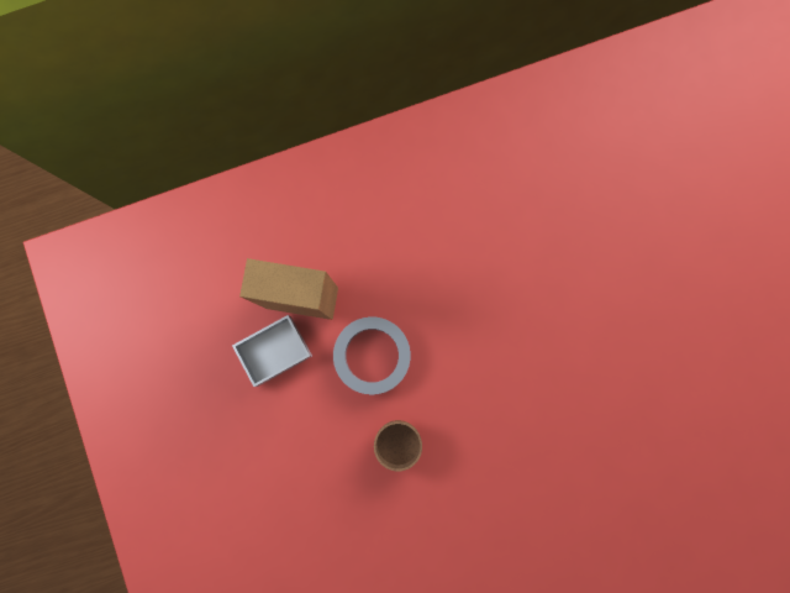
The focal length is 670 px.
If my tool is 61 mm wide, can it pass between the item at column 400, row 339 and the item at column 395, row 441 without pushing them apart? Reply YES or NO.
NO.
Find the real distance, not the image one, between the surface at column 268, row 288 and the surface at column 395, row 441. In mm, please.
Approx. 296 mm.
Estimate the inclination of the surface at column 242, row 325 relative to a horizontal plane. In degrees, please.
Approx. 0 degrees.
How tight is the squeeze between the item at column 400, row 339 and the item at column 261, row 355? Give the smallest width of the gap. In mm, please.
Approx. 32 mm.
